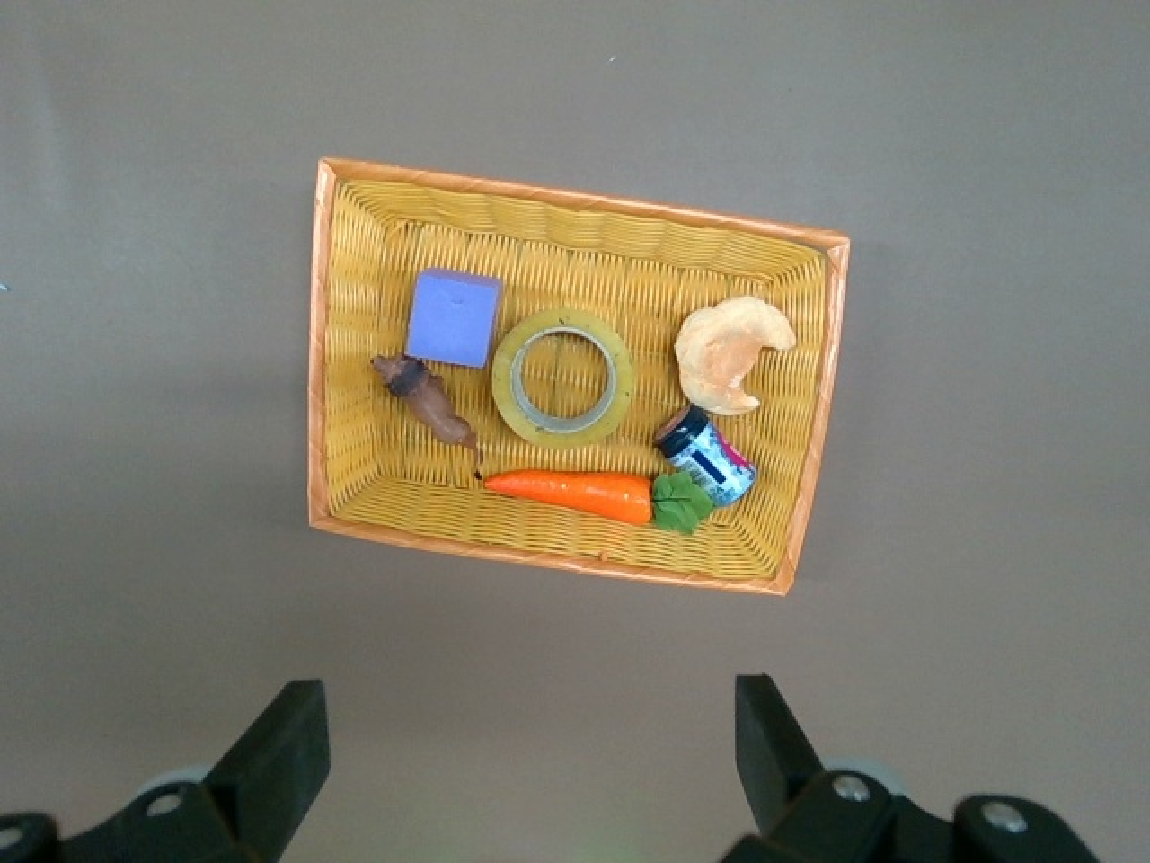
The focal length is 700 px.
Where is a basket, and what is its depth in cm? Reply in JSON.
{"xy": [640, 265], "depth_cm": 56.9}
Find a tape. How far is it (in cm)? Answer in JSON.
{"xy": [557, 432], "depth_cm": 57.0}
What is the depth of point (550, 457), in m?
0.603
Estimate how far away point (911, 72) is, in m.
0.548
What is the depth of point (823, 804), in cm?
10.1
